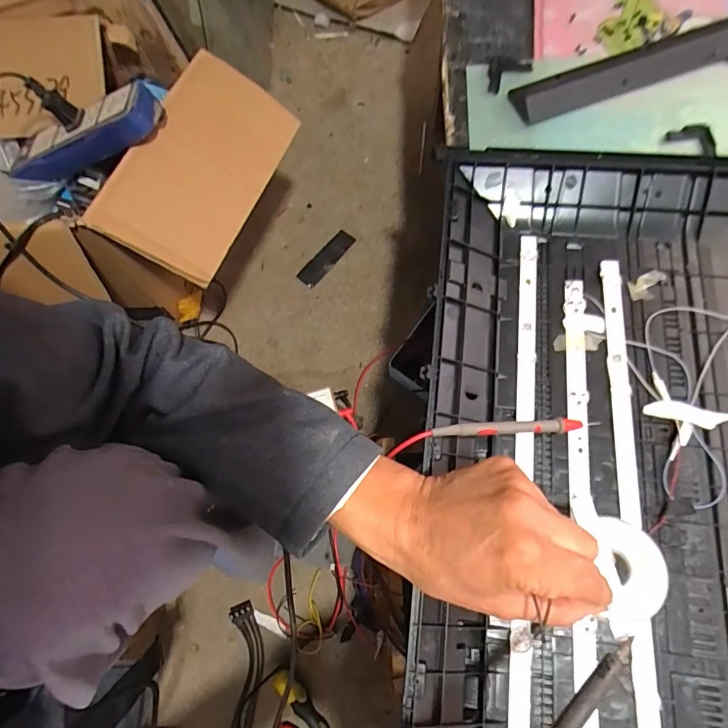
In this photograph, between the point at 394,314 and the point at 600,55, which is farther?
the point at 394,314

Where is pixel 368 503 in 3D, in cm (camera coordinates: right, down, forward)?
(0.3, 8.8, 29.0)

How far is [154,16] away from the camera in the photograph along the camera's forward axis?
0.52 m

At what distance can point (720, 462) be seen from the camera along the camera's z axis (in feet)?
1.20

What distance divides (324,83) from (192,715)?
3.448 ft

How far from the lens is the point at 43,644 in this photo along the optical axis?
0.663 ft

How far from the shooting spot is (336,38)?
913 mm

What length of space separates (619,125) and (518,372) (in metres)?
0.28

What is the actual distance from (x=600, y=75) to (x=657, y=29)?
0.11m

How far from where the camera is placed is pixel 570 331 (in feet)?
1.35

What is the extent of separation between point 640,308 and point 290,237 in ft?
1.82

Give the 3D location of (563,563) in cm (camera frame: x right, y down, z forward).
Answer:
(10.3, 10.2, 23.8)

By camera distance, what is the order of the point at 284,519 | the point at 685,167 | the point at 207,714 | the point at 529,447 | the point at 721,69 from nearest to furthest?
the point at 284,519 → the point at 529,447 → the point at 685,167 → the point at 721,69 → the point at 207,714

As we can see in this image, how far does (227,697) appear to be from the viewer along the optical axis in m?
0.61

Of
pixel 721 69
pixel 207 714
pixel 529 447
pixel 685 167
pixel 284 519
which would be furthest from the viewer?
pixel 207 714

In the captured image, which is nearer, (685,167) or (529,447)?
(529,447)

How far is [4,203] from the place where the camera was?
19.72 inches

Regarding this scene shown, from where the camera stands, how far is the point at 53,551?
8.26 inches

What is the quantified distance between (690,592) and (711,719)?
0.08 metres

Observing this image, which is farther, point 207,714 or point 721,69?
point 207,714

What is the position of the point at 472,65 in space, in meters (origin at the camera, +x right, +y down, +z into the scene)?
(0.122, -0.334, 0.516)

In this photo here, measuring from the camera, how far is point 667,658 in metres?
0.33

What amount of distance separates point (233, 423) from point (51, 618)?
139mm
